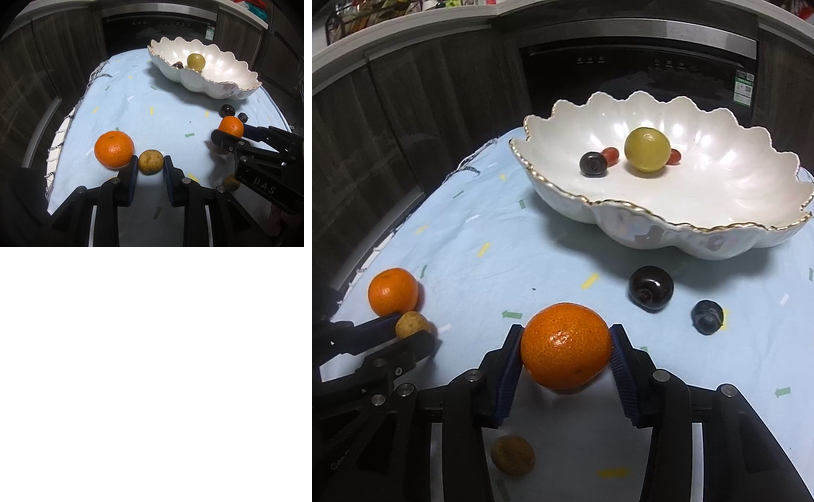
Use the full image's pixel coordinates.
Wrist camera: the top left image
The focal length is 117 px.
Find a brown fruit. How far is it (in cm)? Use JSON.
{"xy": [150, 161], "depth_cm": 10.3}
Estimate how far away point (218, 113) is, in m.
0.181
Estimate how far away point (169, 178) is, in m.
0.081
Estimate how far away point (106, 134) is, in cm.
12.0
